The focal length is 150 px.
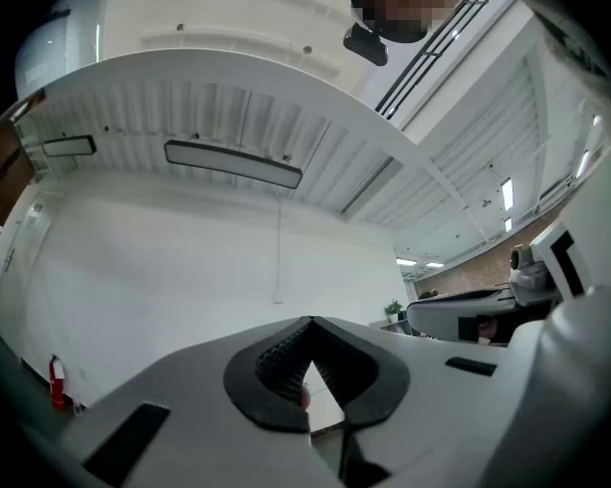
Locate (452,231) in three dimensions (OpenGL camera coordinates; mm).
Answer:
(3583, 290, -2783)

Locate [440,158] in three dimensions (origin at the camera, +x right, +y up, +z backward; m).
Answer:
(1.592, 1.018, -1.265)

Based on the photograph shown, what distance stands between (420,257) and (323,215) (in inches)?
159.94

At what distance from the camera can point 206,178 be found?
1568 mm

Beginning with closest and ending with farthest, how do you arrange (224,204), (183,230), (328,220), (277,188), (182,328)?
(182,328) → (183,230) → (224,204) → (277,188) → (328,220)

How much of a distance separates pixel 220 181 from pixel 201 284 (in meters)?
1.231

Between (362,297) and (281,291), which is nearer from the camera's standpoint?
(281,291)

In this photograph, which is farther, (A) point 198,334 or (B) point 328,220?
(B) point 328,220

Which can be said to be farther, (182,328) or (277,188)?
(277,188)

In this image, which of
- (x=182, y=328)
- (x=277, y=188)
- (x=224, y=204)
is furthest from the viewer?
(x=277, y=188)

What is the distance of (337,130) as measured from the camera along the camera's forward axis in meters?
1.190

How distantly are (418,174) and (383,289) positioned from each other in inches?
64.17

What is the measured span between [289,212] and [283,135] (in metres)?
0.895

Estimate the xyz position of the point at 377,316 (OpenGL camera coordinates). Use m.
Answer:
(0.860, -0.889, -1.626)

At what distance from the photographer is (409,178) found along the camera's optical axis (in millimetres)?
1662

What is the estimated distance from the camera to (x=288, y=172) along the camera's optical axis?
3.947 ft

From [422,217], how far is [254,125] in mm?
2986

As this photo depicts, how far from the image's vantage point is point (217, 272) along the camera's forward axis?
3.977 feet

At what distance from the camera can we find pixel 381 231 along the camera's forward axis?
253.0 centimetres

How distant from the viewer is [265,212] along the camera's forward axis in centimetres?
172.6

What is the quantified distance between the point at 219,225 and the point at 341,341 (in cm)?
162.4

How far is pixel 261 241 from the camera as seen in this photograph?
5.014 feet

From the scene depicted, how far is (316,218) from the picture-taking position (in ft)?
6.571
